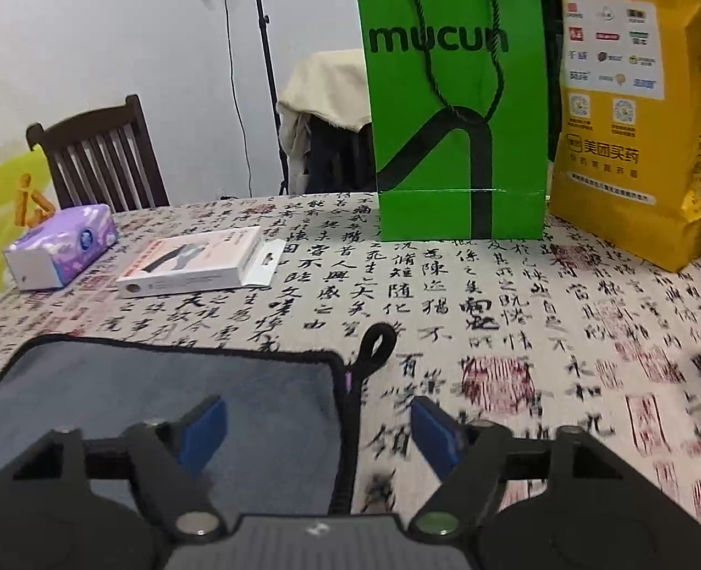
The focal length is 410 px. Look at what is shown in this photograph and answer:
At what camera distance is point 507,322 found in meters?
0.272

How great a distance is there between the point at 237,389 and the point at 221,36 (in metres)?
1.617

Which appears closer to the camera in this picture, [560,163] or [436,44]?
[436,44]

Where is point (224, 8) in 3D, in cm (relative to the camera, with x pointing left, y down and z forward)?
(48.1, -112.6, 131.7)

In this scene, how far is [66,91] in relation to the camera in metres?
0.778

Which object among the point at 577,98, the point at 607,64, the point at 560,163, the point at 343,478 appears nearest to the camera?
the point at 343,478

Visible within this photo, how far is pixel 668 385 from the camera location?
194mm

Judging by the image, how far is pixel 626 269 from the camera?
1.045 feet

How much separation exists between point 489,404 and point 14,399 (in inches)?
12.56

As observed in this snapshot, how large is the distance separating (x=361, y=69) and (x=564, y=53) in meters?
0.910

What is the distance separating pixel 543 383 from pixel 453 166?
0.225 m

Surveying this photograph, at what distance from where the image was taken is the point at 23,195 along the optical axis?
0.467m

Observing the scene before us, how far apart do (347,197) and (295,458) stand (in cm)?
41.9

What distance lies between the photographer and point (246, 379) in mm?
230

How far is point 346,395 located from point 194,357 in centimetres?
11.3

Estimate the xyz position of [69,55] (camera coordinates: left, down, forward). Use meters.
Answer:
(0.722, -0.622, 0.759)

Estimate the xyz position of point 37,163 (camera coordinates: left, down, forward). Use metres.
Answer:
(0.493, -0.204, 0.491)

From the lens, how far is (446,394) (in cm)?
21.9

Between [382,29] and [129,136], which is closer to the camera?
[382,29]

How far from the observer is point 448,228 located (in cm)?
39.4

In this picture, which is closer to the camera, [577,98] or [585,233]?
[577,98]

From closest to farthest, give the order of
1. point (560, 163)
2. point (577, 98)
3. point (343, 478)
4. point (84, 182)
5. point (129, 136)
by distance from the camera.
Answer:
1. point (343, 478)
2. point (577, 98)
3. point (560, 163)
4. point (84, 182)
5. point (129, 136)

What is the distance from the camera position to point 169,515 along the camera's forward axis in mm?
52
